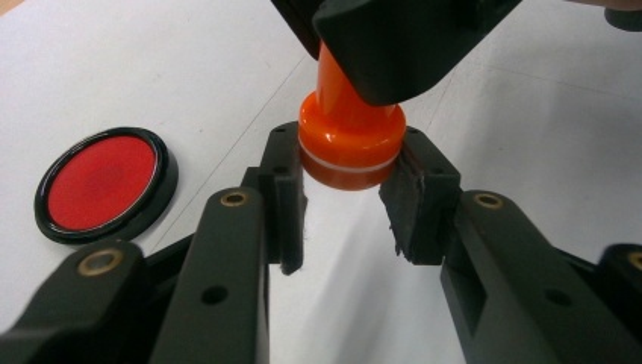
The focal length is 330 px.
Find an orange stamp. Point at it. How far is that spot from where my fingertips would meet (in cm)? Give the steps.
Where the fingertips would meet: pixel (335, 168), depth ≈ 10.8 cm
Orange stamp: pixel (348, 143), depth ≈ 7.8 cm
Forward = object depth - fingertip depth = 7.8 - 10.8 = -3.0 cm
Right of the fingertips ≈ 0.2 cm
Down from the fingertips ≈ -0.5 cm
Total distance = sqrt(forward^2 + right^2 + down^2) = sqrt((-3.0)^2 + 0.2^2 + (-0.5)^2) = 3.0 cm
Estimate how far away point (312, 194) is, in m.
0.161
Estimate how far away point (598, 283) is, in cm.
6.4
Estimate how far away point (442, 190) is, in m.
0.080
